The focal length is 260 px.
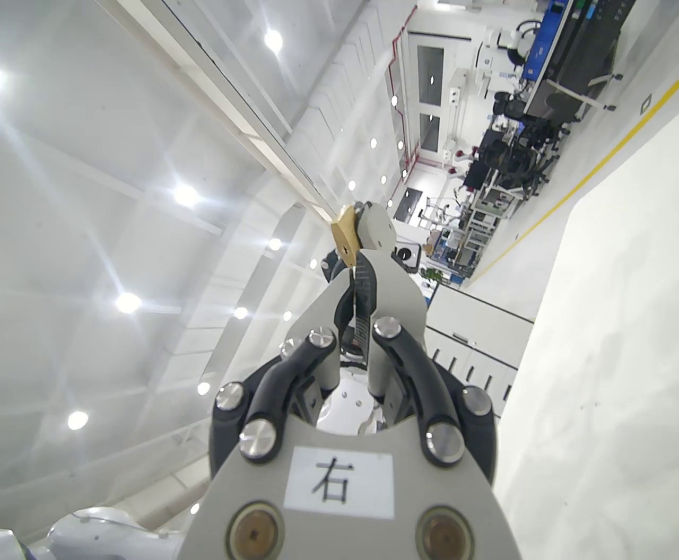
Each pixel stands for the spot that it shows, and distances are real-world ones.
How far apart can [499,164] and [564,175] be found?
1.43m

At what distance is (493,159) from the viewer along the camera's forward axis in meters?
4.43

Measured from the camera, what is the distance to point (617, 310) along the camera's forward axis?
257 millimetres

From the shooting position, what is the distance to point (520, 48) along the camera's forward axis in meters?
2.84

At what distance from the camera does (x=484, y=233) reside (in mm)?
6225

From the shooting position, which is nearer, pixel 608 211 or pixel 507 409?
pixel 608 211

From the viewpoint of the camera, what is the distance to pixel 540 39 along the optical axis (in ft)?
6.51

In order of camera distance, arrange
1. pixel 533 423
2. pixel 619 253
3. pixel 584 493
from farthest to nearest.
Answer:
pixel 533 423
pixel 619 253
pixel 584 493

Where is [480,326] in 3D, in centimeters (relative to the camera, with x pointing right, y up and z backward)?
(110.7, -50.0, -198.1)

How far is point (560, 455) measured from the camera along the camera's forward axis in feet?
0.82

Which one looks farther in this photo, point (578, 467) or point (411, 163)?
point (411, 163)

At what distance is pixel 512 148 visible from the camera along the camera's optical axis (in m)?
4.18

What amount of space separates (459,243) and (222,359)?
5.93 meters

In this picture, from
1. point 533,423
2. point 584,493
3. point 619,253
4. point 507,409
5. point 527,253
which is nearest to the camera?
point 584,493

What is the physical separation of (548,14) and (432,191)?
523.4cm

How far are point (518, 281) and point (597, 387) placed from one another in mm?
3573

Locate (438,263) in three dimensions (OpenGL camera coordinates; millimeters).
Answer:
(2526, 28, -6544)

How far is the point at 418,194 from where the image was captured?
707.0 centimetres

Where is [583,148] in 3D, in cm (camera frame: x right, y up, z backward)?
(273.2, 130.4, -267.8)

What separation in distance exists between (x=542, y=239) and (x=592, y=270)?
3.28 m

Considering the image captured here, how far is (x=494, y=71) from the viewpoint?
3333 millimetres

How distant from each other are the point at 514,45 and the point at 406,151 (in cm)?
436.2

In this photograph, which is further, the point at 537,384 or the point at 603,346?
the point at 537,384
